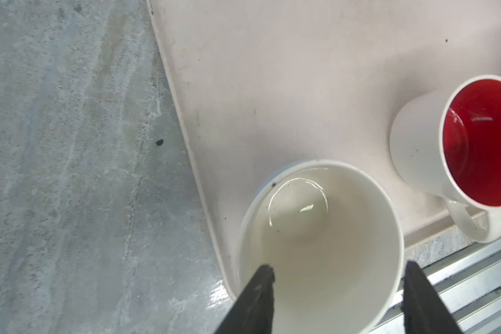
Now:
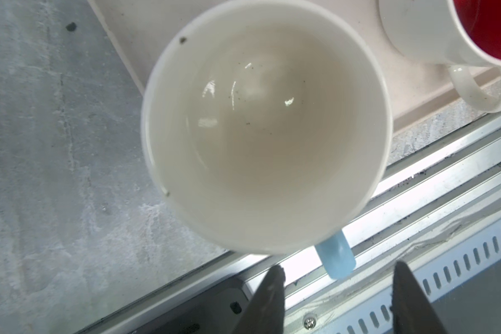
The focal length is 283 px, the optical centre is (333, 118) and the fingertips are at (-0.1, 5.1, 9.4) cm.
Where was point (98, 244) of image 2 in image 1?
out of view
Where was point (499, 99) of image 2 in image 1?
[486, 232]
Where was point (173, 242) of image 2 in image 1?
out of view
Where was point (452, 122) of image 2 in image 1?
[449, 245]
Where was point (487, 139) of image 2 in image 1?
[482, 264]
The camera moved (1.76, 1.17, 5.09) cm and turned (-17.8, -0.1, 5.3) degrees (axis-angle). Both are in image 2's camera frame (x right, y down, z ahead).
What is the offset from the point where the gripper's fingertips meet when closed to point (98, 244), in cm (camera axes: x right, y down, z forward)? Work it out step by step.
Match in image 1: out of view, so can't triangulate
Depth by eye ≈ 18.8 cm
Right of the camera ≈ -15.7 cm
Down from the camera ≈ 7.8 cm
From the fingertips = (right, down, depth) - fingertips = (-15.7, 7.8, 18.8) - (-0.1, 5.1, 9.4) = (-15.6, 2.7, 9.4) cm
If I closed now, would that point be between the fingertips? no
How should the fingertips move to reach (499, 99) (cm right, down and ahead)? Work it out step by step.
Match in image 1: (486, 232)
Lens distortion: small, but non-square pixels can throw off triangulation
Depth by eye ≈ 17.0 cm
Right of the camera = (x - centre x) × depth / focal length = (499 - 333) × 17.0 / 283 = 10.0 cm
Down from the camera = (y - centre y) × depth / focal length = (99 - 118) × 17.0 / 283 = -1.1 cm
From the fingertips = (right, down, depth) - fingertips = (10.0, -1.1, 17.0) - (-0.1, 5.1, 9.4) = (10.1, -6.2, 7.6) cm
If I closed now, would that point be between the fingertips? no
